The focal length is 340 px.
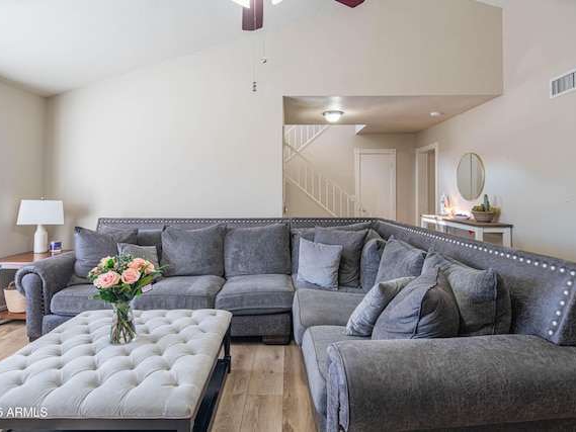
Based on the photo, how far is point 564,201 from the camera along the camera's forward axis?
2.90 metres

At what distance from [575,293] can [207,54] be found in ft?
12.7

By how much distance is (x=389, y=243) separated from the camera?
2.45 m

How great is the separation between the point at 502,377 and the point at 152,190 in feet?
12.0

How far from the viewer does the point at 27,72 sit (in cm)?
326

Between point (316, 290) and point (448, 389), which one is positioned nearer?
point (448, 389)

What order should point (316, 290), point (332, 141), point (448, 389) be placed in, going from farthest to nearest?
point (332, 141), point (316, 290), point (448, 389)

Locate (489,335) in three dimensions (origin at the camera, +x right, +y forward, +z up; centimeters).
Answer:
(79, 130, -47)

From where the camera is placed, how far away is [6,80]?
11.0ft

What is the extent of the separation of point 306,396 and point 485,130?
378 centimetres

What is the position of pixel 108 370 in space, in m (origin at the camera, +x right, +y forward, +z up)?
(-0.75, 1.43, -0.65)

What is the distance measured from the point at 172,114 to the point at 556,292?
12.3 ft

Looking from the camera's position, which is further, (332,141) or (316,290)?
(332,141)

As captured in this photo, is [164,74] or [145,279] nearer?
[145,279]

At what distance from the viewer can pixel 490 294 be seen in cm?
131

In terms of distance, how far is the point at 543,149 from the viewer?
3.13 meters

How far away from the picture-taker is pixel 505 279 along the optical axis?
145 centimetres

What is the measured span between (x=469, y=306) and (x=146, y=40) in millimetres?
3580

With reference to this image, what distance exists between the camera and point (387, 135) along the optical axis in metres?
6.47

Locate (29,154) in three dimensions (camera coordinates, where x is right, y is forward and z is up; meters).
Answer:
(-2.75, 3.68, 0.66)

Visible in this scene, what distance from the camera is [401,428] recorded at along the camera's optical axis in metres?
1.07

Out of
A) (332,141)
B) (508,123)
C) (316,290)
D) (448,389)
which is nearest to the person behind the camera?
(448,389)

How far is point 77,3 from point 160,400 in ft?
9.58
